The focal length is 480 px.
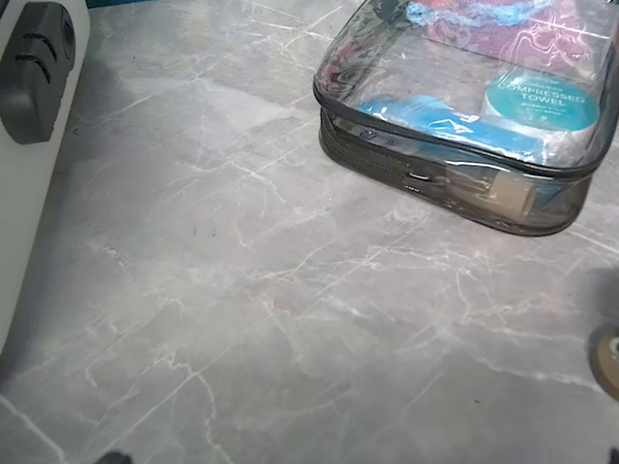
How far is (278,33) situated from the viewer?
0.349 m

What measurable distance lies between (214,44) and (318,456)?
0.905ft

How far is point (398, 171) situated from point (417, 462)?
0.120m

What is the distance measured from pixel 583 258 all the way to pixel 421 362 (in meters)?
0.091

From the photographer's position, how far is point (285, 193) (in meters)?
0.253

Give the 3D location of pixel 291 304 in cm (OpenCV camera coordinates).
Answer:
(-0.6, 2.9, 21.3)

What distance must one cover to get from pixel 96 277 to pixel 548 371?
0.200m

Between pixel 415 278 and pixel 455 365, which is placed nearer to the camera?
pixel 455 365

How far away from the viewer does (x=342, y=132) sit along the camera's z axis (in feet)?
0.767

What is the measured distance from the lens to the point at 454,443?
0.558 ft

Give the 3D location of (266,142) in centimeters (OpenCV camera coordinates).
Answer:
(-2.3, -5.0, 27.9)

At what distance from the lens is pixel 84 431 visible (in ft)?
0.629

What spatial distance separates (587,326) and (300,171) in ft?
0.508

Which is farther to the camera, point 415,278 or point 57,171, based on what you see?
point 57,171

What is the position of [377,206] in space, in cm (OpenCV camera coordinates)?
(3.7, -1.3, 24.1)

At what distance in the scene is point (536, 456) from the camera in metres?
0.163

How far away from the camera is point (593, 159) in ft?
0.617

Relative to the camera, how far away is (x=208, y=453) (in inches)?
7.12

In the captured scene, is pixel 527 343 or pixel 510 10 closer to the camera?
pixel 527 343

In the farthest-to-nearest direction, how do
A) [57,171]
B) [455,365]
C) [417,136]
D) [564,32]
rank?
[57,171]
[564,32]
[417,136]
[455,365]

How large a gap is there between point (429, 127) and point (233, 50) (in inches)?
7.31

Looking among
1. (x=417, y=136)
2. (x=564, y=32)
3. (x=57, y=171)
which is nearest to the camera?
(x=417, y=136)

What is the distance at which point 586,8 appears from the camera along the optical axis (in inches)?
9.63
